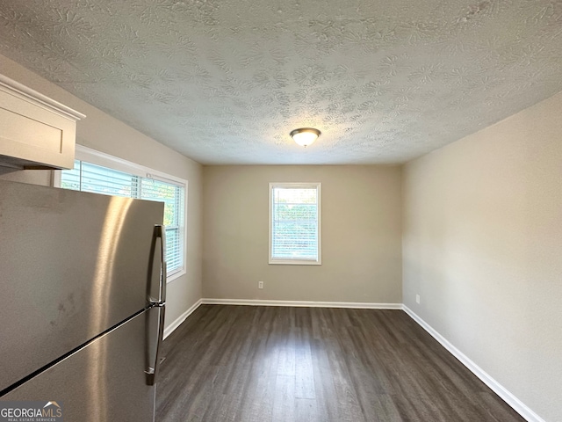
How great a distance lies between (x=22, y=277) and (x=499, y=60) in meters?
2.32

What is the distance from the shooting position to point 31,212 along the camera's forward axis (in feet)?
2.49

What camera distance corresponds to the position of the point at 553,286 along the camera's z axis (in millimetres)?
1687

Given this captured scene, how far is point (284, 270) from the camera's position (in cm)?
419

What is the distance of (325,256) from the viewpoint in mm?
4164

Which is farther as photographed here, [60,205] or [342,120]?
[342,120]

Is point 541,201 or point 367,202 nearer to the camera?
point 541,201

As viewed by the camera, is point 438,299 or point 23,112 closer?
point 23,112

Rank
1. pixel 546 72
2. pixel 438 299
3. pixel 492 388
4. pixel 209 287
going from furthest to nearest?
pixel 209 287
pixel 438 299
pixel 492 388
pixel 546 72

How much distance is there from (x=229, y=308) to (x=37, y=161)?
3511 millimetres

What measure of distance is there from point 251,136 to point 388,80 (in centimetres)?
151

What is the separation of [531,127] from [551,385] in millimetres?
1910

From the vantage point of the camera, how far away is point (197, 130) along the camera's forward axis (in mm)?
2428

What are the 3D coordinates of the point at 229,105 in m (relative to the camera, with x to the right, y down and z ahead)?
(-0.40, -0.83, 1.84)

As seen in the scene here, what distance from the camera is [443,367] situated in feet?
8.00

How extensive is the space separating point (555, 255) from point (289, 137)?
239cm

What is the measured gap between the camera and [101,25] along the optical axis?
1084 mm

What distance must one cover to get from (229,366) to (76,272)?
204cm

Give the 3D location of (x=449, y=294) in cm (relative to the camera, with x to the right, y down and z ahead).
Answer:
(202, 99, 282)

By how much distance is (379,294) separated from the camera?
13.4 ft

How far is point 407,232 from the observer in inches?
154

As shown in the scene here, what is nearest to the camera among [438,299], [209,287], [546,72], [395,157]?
[546,72]

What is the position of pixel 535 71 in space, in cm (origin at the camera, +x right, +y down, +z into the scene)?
(151, -83, 139)
